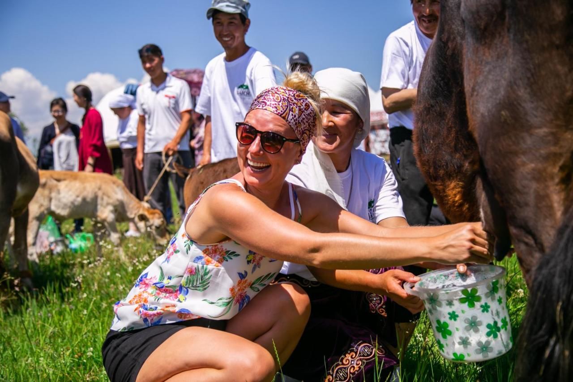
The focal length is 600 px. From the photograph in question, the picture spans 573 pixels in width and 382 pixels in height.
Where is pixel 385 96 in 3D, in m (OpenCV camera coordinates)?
(0.74, -0.71, 4.50)

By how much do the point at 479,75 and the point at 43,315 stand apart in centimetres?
366

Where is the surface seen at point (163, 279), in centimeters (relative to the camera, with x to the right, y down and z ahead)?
(-52, 38, 256)

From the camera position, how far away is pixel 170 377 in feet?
7.75

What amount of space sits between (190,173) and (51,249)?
2345 millimetres

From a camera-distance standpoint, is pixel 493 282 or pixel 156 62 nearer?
pixel 493 282

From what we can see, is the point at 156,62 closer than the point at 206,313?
No

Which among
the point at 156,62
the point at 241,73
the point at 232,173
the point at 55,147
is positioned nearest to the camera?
the point at 232,173

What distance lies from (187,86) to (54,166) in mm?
3423

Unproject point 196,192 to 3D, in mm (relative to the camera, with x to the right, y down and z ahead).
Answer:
(-762, 15, 5113)

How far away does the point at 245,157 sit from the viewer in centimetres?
257

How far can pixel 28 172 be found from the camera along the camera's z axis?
17.9ft

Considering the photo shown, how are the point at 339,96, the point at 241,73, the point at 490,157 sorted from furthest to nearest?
the point at 241,73
the point at 339,96
the point at 490,157

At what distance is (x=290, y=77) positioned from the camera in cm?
278

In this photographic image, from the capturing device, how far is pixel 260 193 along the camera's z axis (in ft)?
8.56

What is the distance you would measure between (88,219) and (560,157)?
37.3 feet

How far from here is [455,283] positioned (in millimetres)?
2354

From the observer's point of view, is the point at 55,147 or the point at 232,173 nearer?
the point at 232,173

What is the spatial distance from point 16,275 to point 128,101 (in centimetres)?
480

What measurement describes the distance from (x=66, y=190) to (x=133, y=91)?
9.29ft

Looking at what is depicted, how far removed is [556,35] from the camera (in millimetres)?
1619

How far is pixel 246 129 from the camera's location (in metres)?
2.51

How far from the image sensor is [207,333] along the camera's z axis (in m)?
2.38
